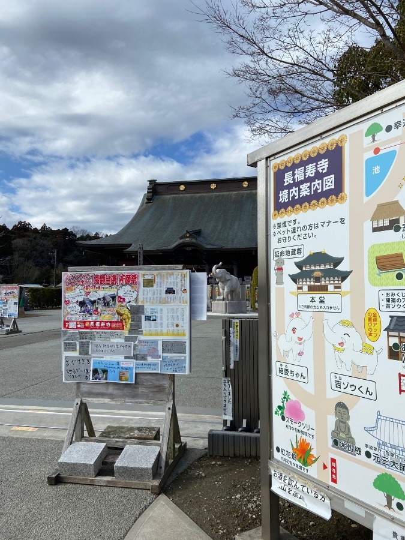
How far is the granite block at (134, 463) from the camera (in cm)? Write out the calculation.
Edge pixels: (114, 464), (158, 464)
Physical span ~ 34.8 cm
Span in pixels = 158 - 114 = 44 px
Focal length ~ 420 px
Depth = focal length * physical span / span in pixels = 420 * 34.8 / 44 = 332.2 cm
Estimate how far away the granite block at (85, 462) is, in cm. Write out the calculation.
Edge pixels: (58, 459), (103, 459)
Physical span ~ 36.3 cm
Span in pixels = 103 - 58 = 45 px
Depth = focal length * physical span / span in pixels = 420 * 36.3 / 45 = 338.8 cm
